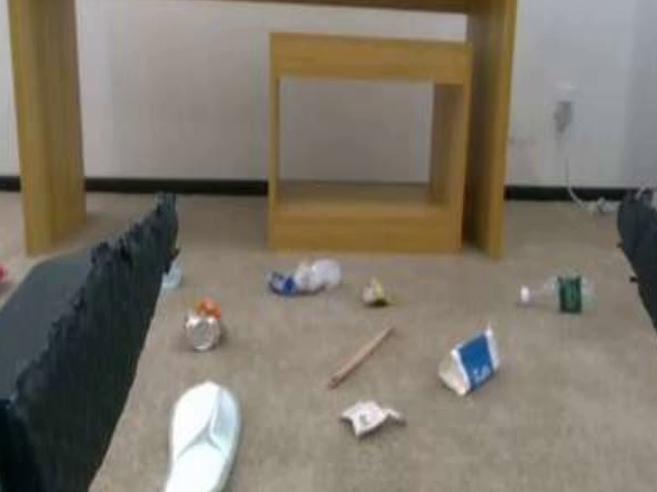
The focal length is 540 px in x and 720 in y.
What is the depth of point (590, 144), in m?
2.284
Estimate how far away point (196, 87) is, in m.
2.067
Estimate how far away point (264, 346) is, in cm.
110.2
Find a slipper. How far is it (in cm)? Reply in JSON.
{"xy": [204, 435], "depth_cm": 80.2}
